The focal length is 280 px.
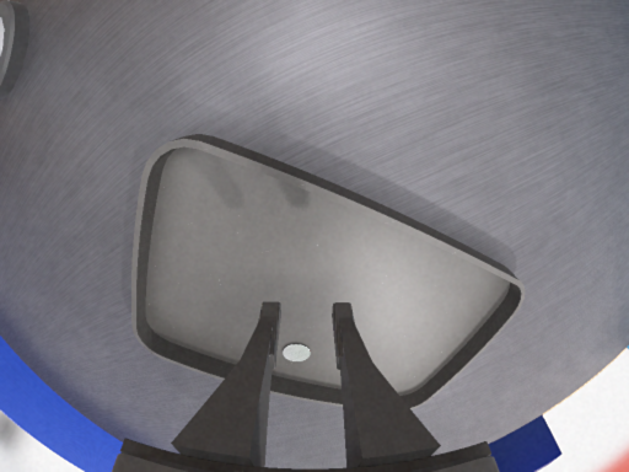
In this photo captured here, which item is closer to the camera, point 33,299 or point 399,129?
point 399,129

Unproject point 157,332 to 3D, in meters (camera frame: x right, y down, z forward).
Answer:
(-0.139, 0.086, 0.210)

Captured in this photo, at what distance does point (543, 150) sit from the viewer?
0.491 ft

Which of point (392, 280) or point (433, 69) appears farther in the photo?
point (392, 280)

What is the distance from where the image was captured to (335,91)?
13.6 cm

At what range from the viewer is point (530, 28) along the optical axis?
0.110 m

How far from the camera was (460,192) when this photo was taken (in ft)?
0.539

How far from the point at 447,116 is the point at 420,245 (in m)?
0.086

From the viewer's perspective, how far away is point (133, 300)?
0.170 meters

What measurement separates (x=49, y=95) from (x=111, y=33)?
0.231 feet

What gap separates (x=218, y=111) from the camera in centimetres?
13.8

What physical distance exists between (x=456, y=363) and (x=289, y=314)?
0.176 metres

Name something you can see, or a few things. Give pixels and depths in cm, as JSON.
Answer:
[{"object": "coin", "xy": [296, 352], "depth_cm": 21.8}, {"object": "tray", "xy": [305, 263], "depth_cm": 18.1}]

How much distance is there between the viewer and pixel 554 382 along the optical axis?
0.331 metres

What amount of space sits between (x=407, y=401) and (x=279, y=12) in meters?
0.355

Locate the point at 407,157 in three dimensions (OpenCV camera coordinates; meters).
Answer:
(0.055, -0.046, 0.154)

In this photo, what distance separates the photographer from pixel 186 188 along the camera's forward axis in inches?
6.09
